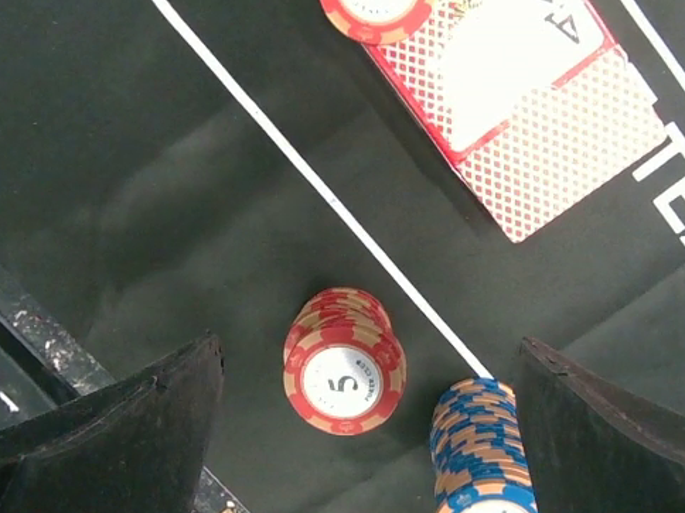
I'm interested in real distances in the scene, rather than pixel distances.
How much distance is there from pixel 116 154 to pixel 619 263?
0.672ft

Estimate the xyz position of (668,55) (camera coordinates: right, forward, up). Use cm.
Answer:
(11.6, 19.3, 7.2)

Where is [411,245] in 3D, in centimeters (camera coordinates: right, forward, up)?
(2.8, 22.2, 0.4)

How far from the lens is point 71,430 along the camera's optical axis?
85 millimetres

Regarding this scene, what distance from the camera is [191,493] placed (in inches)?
4.93

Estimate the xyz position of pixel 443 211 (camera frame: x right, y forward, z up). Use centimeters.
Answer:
(4.0, 21.7, 1.8)

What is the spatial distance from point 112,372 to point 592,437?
0.22 m

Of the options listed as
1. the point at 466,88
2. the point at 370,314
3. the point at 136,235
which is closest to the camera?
the point at 466,88

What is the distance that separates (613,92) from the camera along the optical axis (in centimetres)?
18.1

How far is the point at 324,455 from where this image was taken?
251mm

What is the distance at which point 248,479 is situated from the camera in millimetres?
260

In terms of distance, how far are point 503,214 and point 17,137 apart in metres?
0.20

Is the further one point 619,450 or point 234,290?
point 234,290

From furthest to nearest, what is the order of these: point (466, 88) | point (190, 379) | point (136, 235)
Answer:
point (136, 235), point (466, 88), point (190, 379)

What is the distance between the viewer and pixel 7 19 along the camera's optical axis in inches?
8.69

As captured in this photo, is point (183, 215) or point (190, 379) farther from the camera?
point (183, 215)

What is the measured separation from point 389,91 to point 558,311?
110 millimetres

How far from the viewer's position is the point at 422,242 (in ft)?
0.72

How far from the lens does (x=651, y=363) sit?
22.1 centimetres

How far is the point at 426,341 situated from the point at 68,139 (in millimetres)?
168

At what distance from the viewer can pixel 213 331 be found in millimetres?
243

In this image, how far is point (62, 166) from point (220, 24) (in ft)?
0.29
